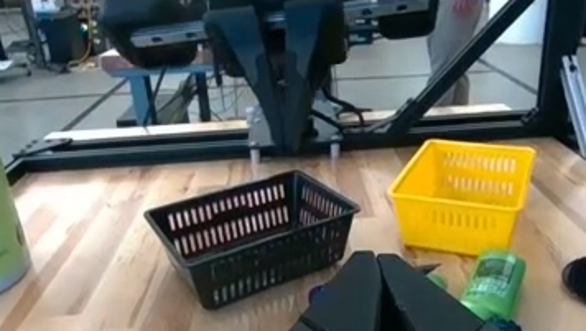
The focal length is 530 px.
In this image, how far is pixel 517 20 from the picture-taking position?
2.210 ft

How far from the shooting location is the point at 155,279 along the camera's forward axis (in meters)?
0.466

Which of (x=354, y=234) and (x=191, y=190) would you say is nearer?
(x=354, y=234)

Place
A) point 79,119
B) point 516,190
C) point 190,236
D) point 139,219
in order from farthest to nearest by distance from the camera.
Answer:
point 79,119
point 139,219
point 516,190
point 190,236

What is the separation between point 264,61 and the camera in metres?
0.281

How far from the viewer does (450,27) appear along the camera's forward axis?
5.764 ft

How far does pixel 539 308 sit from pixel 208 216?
0.290 meters

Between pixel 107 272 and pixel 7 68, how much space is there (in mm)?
5341

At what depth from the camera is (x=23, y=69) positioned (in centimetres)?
547.5

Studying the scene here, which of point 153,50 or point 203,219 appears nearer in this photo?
point 153,50

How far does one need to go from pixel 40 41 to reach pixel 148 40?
17.719 feet

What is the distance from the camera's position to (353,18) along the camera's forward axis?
303 millimetres

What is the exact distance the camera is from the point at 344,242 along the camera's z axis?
46.3 centimetres

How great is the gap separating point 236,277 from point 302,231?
63mm

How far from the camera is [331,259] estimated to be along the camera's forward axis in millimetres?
463

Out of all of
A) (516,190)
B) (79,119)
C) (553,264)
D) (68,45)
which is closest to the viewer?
(553,264)

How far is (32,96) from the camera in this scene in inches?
173.39

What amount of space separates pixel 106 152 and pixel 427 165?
436 mm

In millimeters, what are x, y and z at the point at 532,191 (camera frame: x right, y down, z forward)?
(264, 29, 570)

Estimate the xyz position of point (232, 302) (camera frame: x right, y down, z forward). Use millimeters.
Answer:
(-47, 109, 422)

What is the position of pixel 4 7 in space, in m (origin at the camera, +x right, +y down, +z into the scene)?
(-2.592, -1.415, 5.050)

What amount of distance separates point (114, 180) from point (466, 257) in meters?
0.453

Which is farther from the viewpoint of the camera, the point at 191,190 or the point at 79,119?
the point at 79,119
